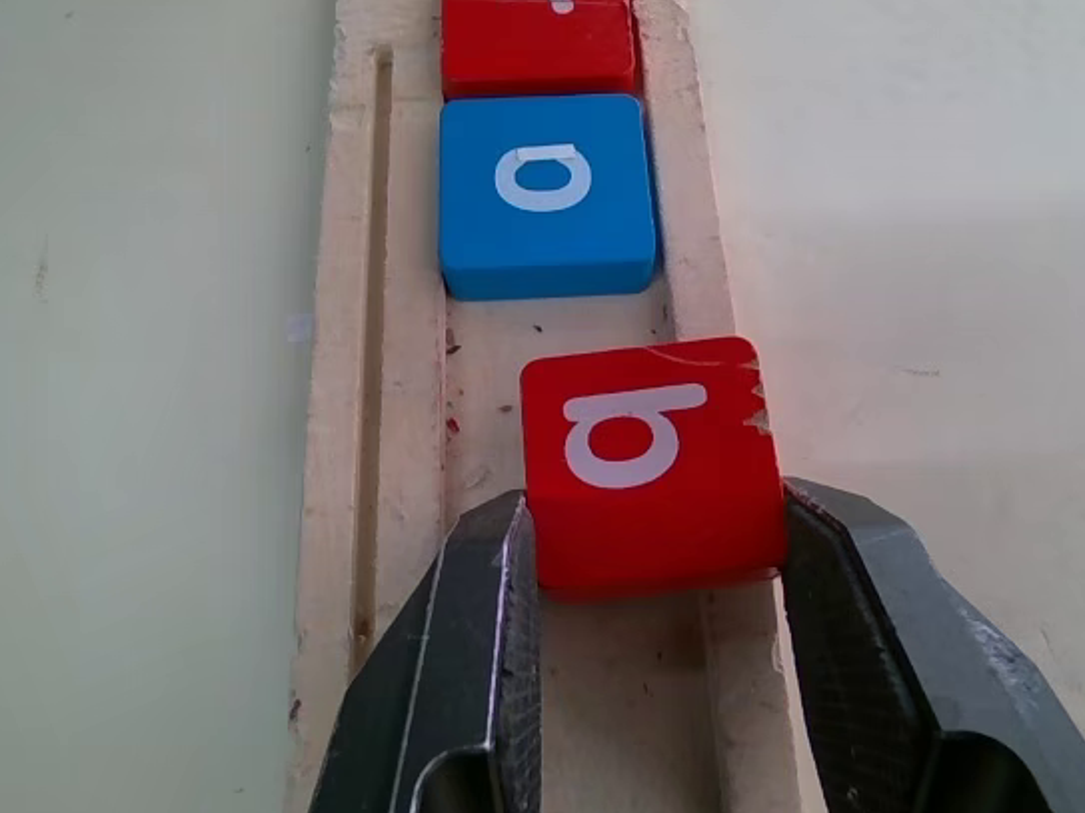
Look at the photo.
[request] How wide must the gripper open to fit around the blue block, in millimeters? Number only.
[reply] 30
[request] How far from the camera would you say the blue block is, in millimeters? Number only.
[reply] 115
